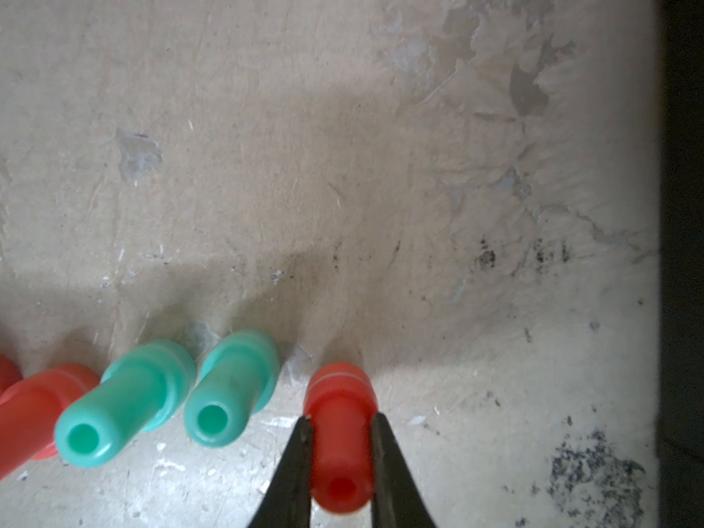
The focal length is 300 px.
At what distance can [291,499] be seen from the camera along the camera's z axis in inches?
2.47

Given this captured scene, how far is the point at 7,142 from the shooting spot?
10.1 centimetres

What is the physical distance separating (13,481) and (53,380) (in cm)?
5.1

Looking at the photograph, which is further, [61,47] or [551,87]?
[551,87]

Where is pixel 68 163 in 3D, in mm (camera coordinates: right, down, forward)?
(-105, -35, 104)

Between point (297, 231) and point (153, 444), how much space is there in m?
0.097

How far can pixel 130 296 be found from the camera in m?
0.109

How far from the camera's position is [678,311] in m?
0.129

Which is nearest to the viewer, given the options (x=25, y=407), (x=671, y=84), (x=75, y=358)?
(x=25, y=407)

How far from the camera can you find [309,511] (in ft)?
0.247

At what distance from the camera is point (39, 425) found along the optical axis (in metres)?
0.085

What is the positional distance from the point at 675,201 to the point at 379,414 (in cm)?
14.5

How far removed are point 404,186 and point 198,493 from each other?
14.2 cm

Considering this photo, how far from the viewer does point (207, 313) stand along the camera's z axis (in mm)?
113

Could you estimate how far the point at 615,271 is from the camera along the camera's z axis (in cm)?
13.5

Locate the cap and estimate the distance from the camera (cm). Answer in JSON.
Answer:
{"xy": [338, 372], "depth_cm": 10.5}

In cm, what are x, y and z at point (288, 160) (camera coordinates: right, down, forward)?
(-2.5, -3.8, 11.4)
